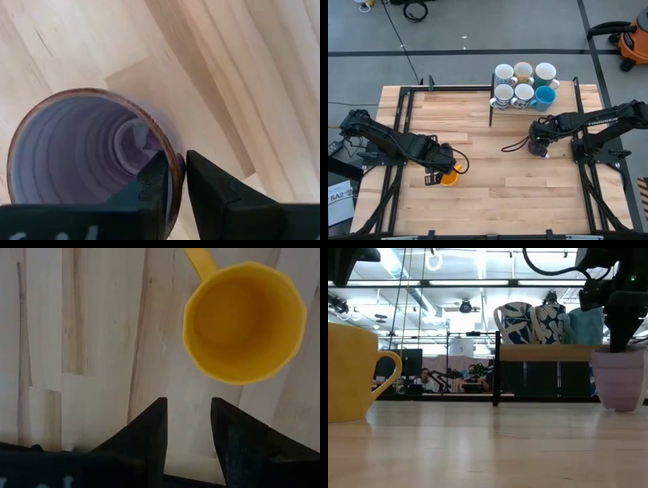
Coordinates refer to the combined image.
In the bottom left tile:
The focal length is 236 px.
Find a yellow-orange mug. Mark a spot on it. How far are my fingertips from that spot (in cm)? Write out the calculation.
Where the fingertips would meet: pixel (193, 411), depth ≈ 11.0 cm
Yellow-orange mug: pixel (244, 320), depth ≈ 25.7 cm
Ahead = object depth - fingertip depth = 25.7 - 11.0 = 14.7 cm
Right of the fingertips ≈ 7.0 cm
Down from the fingertips ≈ -7.4 cm
Straight-line distance = √(ahead² + right² + down²) = √(14.7² + 7.0² + (-7.4)²) = 17.9 cm
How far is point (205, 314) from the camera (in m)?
0.258
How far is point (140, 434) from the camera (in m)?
0.070
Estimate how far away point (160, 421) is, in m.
0.081
